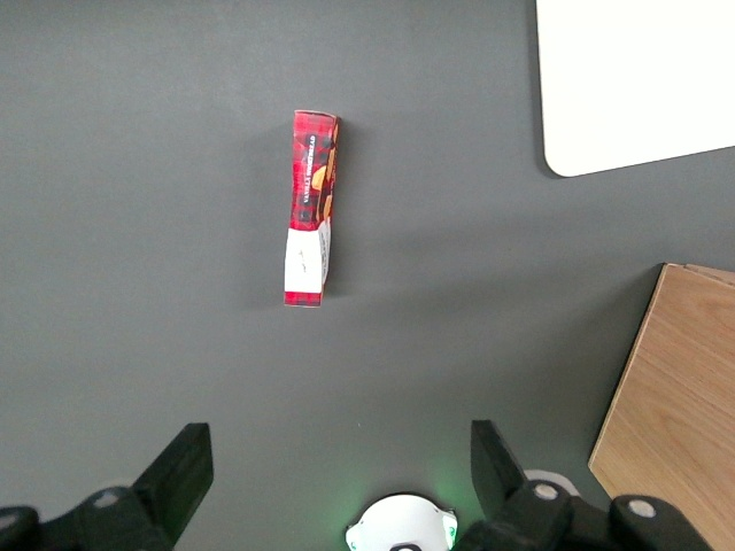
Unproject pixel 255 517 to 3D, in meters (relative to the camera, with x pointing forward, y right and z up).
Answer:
(0.731, -0.190, -0.389)

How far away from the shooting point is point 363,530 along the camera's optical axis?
2.351 ft

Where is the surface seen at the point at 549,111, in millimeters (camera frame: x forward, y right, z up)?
(549, 222, 210)

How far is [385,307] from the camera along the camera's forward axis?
62.2 centimetres

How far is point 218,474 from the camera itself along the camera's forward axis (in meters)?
0.700

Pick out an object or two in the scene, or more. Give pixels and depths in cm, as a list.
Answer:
- box (311,206): 46.9 cm

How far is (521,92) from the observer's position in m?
0.541

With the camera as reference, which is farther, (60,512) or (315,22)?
(60,512)

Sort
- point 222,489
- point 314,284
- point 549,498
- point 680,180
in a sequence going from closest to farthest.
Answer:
point 549,498 → point 314,284 → point 680,180 → point 222,489

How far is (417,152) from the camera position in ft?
1.831

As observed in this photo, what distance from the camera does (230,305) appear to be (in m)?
0.611

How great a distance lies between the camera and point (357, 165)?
0.560 metres

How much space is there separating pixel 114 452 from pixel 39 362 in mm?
175

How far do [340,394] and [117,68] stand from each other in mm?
506

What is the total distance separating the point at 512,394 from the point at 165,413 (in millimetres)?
522

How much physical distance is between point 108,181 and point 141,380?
28.2 cm

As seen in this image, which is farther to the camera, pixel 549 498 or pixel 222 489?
pixel 222 489

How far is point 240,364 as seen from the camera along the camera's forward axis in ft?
2.097
